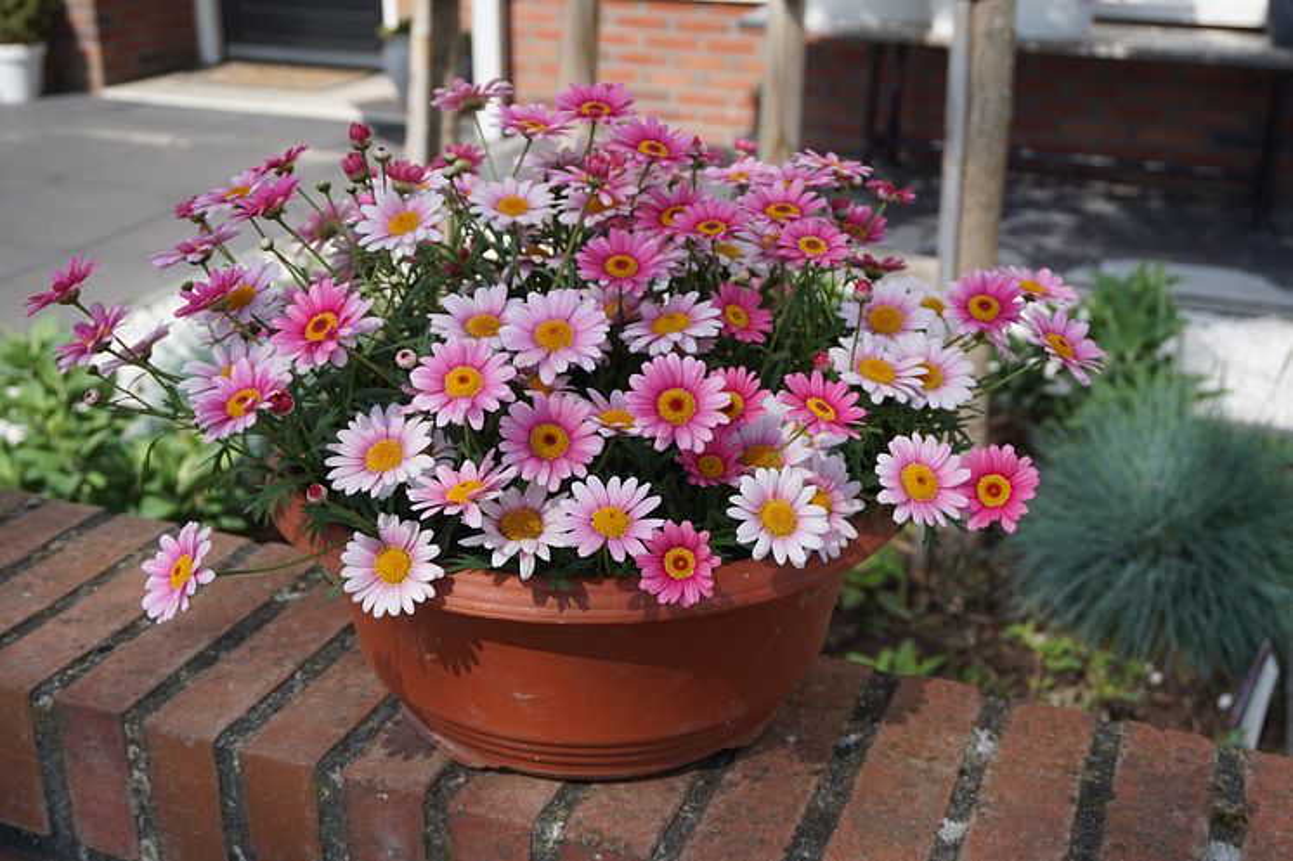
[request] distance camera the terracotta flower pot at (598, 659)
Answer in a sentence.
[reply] From the viewpoint of this photo, the terracotta flower pot at (598, 659) is 107.6cm away.
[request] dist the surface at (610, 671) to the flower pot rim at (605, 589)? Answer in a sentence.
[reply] In the real scene, the surface at (610, 671) and the flower pot rim at (605, 589) are separated by 5.5cm, point to point.
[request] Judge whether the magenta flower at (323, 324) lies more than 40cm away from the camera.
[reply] Yes.
